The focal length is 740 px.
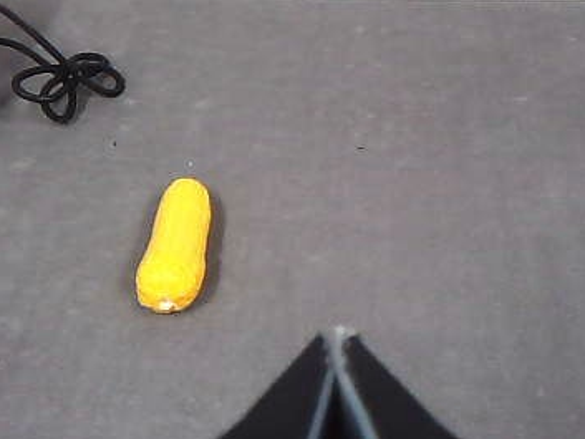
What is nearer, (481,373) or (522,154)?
(481,373)

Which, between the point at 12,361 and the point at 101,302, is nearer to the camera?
the point at 12,361

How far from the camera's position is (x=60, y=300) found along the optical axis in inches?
21.81

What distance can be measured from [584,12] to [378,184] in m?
0.399

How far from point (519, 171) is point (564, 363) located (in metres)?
0.202

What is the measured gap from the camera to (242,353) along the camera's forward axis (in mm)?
520

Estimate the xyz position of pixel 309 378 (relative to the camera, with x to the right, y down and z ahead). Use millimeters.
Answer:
(2, 23, 109)

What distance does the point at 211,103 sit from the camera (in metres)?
0.727

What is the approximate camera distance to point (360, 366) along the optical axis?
0.115 meters

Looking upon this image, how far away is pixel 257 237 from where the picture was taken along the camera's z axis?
0.598 metres

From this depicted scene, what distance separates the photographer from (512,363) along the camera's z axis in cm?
50.9

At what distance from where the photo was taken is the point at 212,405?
0.491 m

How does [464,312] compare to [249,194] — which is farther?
[249,194]

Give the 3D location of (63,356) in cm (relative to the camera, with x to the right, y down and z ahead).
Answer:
(-15.4, 9.3, 51.9)

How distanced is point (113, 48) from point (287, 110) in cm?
21.1

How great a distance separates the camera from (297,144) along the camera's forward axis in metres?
0.680

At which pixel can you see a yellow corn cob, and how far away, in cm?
[176,246], 54.2 cm

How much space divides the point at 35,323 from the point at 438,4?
58.0 centimetres
